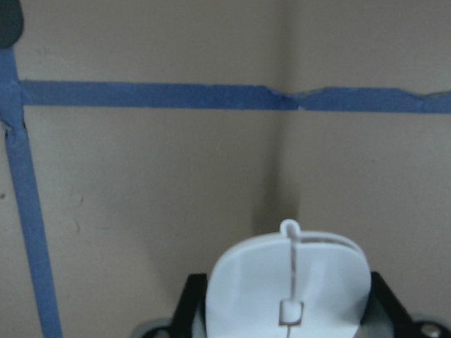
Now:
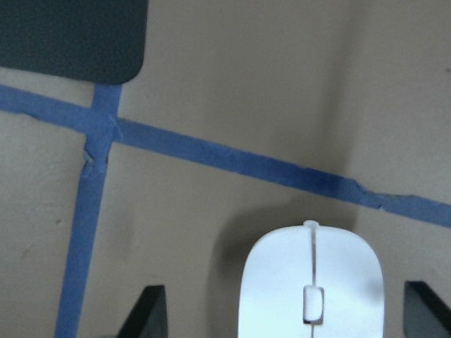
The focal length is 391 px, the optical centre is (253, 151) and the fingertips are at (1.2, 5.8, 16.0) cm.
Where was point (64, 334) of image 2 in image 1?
[44, 303]
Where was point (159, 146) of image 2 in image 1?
[68, 99]
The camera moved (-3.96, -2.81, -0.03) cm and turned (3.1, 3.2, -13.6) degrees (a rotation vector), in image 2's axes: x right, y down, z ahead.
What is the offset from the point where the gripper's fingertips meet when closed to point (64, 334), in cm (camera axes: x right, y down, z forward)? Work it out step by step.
Match in image 1: (44, 303)
Lens distortion: small
Corrected for the turn = (44, 303) rotated by (-3.1, -3.2, 13.6) degrees = (-24, 274)
Shift in x = -24 - 64 = -88 px
Pixels from centre = -24 - 253 = -277 px
Depth = (focal length · move right - pixels from centre · move ahead) / shift = (391 · (-3.96) - (-277) · (-0.03)) / (-88) = (-1548.36 - 8.31) / (-88) = -1556.67 / (-88) = 17.7 cm
Right of the camera = (x - centre x) · depth / focal length = (64 - 253) · 17.7 / 391 = -8.6 cm
Down from the camera = (y - centre y) · depth / focal length = (334 - 151) · 17.7 / 391 = 8.3 cm
Offset = (right, down, depth) - fingertips = (-8.6, 8.3, 17.7) - (1.2, 5.8, 16.0) = (-9.8, 2.5, 1.7) cm
Between the fingers? no
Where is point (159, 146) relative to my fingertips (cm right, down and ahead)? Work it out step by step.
Match in image 1: (68, 99)
Lens distortion: small
Corrected for the turn = (68, 99) rotated by (-3.1, -3.2, 13.6) degrees = (58, 74)
Shift in x = 58 - 159 = -101 px
Pixels from centre = 58 - 253 = -195 px
Depth = (focal length · move right - pixels from centre · move ahead) / shift = (391 · (-3.96) - (-195) · (-0.03)) / (-101) = (-1548.36 - 5.85) / (-101) = -1554.21 / (-101) = 15.4 cm
Right of the camera = (x - centre x) · depth / focal length = (159 - 253) · 15.4 / 391 = -3.7 cm
Down from the camera = (y - centre y) · depth / focal length = (146 - 151) · 15.4 / 391 = -0.2 cm
Offset = (right, down, depth) - fingertips = (-3.7, -0.2, 15.4) - (1.2, 5.8, 16.0) = (-4.9, -6.0, -0.6) cm
Between the fingers? no
